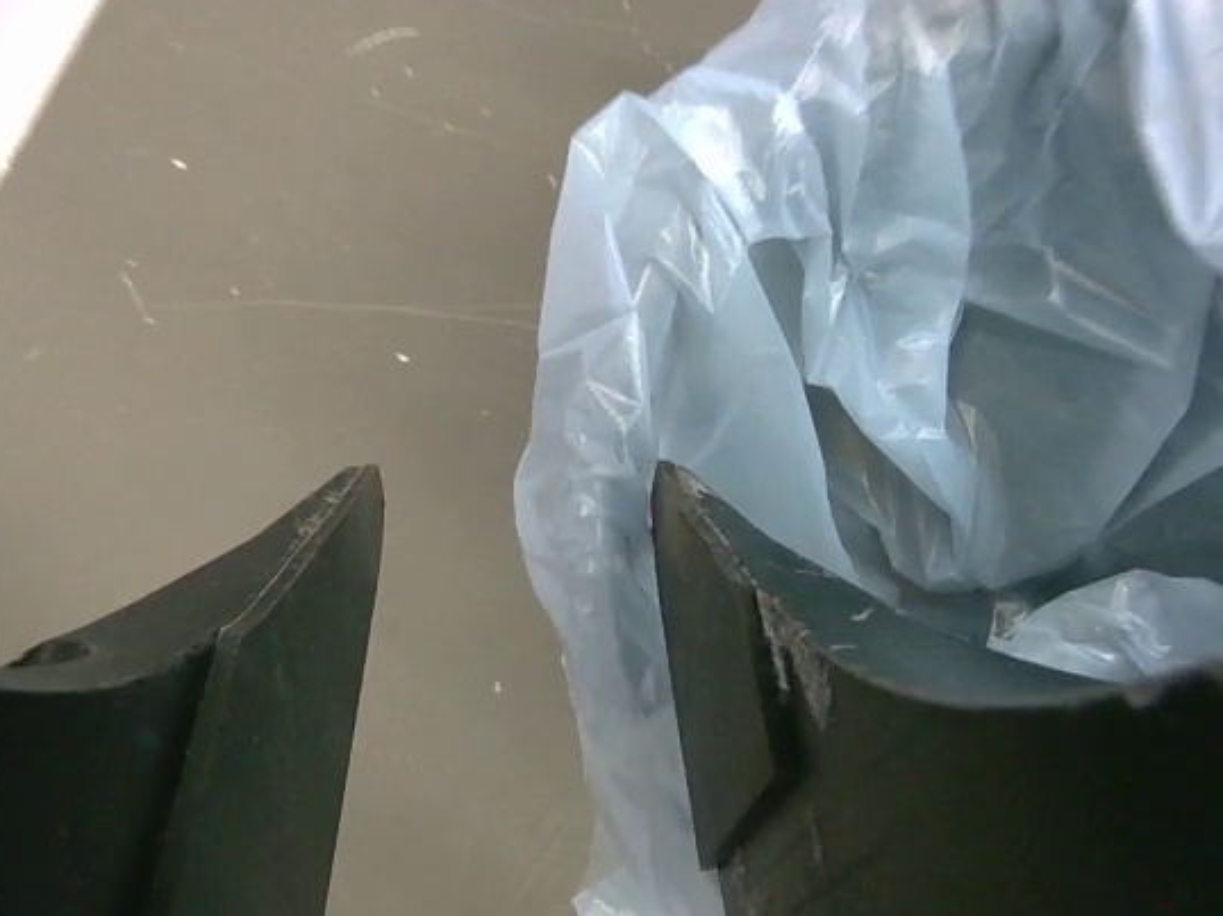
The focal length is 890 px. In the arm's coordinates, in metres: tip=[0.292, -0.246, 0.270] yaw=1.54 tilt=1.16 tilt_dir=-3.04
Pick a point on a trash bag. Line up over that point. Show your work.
Trash bag: pixel (883, 276)
Spot straight below the gripper: (531, 496)
Error right in the picture ≈ 0.067 m
Error up in the picture ≈ 0.048 m
Picture right, in the arm's axes = (cos(yaw), sin(yaw)) = (cos(1.54), sin(1.54)) = (0.031, 1.000)
Picture up, in the arm's axes = (-sin(yaw), cos(yaw)) = (-1.000, 0.031)
Move = error right · picture right + error up · picture up = 0.067 · (0.031, 1.000) + 0.048 · (-1.000, 0.031) = (-0.046, 0.068) m
New position = tip + move = (0.292, -0.246) + (-0.046, 0.068) = (0.246, -0.178) m
Distance to move = √((-0.046)² + 0.068²) = 0.082 m
Lined up before moving (within 0.02 m)? 0.082 ≥ 0.02, so no
